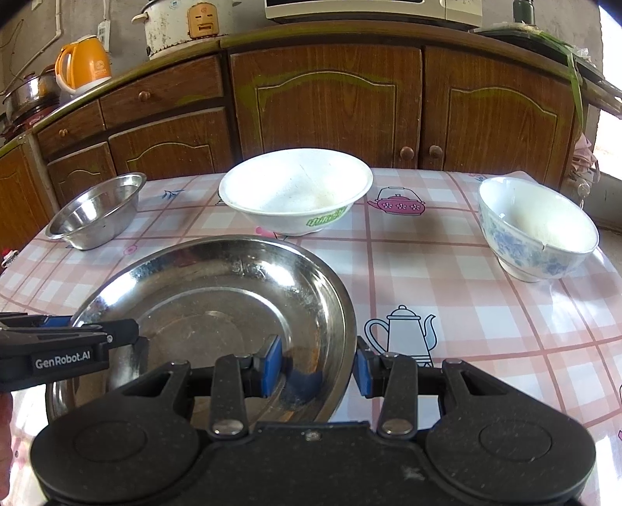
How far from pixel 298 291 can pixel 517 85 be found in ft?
1.922

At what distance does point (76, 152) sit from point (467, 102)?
100.7cm

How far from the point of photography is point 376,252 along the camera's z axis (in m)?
0.258

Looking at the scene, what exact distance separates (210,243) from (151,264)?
0.162 feet

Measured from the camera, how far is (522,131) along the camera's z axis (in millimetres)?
423

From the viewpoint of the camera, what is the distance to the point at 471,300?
0.205 m

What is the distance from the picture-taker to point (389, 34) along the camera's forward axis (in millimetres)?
367

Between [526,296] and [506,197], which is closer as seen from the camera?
[526,296]

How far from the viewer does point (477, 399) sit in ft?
0.197

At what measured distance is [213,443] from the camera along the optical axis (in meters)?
0.051

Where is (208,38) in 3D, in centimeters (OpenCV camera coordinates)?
(-27.0, -61.5, 53.8)

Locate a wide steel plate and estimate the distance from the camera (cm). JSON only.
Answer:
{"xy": [218, 280], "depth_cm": 19.9}

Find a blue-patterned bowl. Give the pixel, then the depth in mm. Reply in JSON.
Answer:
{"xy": [536, 225], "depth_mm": 233}

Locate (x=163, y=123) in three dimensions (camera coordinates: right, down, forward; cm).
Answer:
(-34.4, -34.6, 54.4)

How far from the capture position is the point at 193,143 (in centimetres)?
57.3

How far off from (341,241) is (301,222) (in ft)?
0.171

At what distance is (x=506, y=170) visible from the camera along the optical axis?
488 mm

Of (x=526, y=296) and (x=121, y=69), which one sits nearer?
(x=526, y=296)

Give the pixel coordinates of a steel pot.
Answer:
(30, 97)

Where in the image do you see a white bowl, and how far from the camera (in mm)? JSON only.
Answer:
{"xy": [295, 187], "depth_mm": 325}

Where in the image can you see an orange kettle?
(83, 62)

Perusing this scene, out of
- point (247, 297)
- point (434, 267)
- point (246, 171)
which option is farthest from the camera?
point (246, 171)

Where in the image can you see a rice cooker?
(182, 23)
